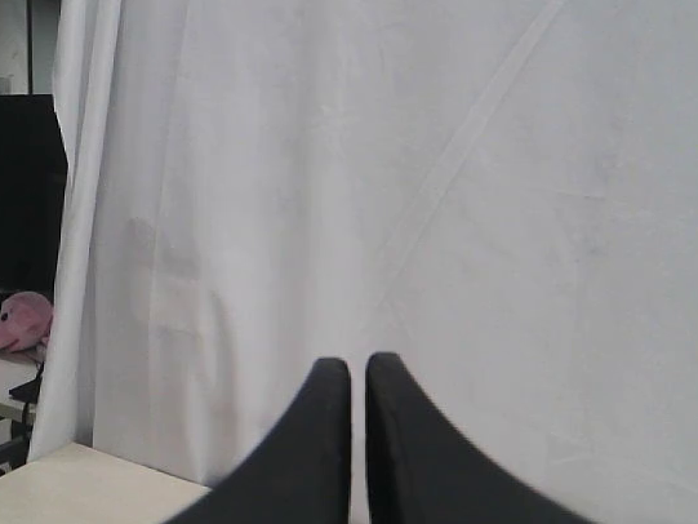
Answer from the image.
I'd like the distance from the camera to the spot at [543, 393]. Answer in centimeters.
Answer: 69.0
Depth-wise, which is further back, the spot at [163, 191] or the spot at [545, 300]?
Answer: spot at [163, 191]
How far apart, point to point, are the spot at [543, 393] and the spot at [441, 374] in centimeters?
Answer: 11.0
